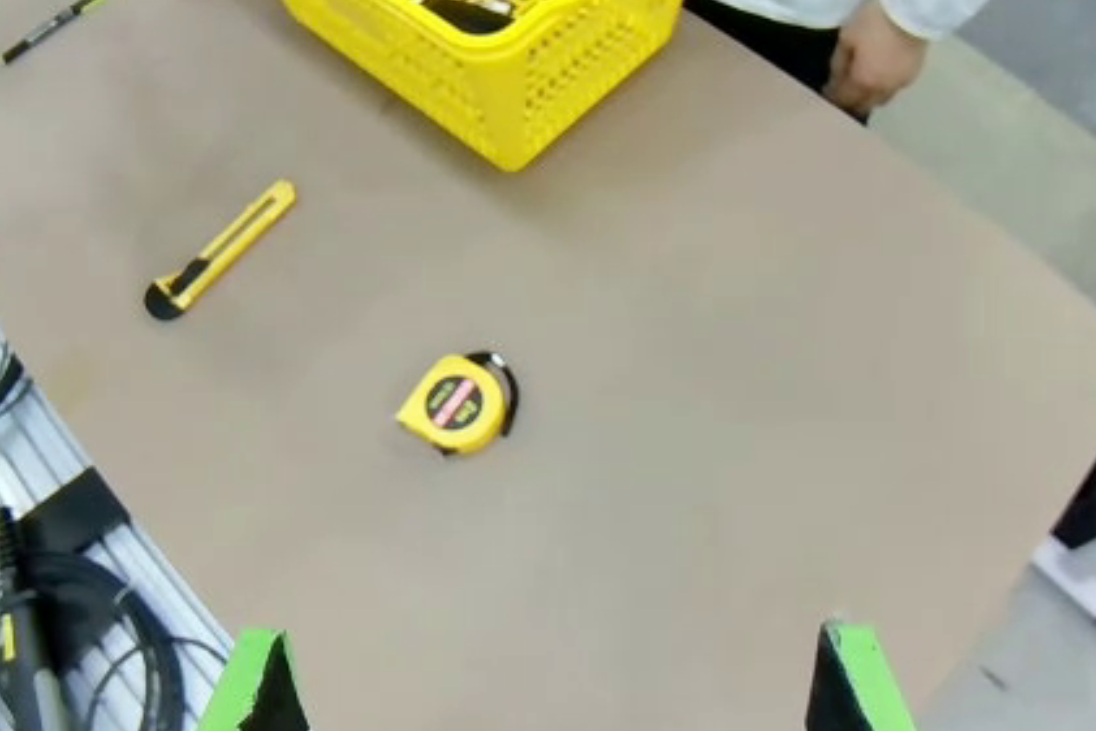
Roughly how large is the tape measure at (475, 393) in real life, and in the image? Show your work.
Real span ≈ 7.3 cm
Edges: (428, 441), (505, 364)
Span in the image = sqrt((505 - 428)^2 + (441 - 364)^2) = 109 px
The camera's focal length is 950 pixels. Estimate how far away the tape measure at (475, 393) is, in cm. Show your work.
Depth = focal length * real span / span in the image = 950 * 7.3 / 109 = 63.6 cm
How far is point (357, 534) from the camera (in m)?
0.603
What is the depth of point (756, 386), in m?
0.626
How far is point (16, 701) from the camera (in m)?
0.657
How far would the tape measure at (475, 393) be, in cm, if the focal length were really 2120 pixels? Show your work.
Depth = focal length * real span / span in the image = 2120 * 7.3 / 109 = 142.0 cm
